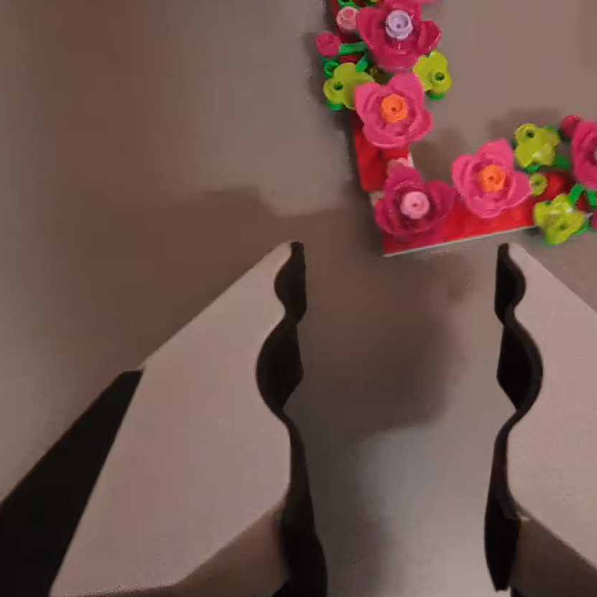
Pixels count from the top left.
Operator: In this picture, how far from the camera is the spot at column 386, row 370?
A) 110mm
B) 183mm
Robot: B
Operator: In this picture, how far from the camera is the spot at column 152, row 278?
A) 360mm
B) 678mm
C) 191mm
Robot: C
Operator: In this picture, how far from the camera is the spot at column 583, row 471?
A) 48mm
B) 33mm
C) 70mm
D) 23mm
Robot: C
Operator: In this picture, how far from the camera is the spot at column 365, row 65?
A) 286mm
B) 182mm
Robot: B
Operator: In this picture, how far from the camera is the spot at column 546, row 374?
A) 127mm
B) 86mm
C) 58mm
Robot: B
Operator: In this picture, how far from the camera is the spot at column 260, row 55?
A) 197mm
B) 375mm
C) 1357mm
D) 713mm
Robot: A
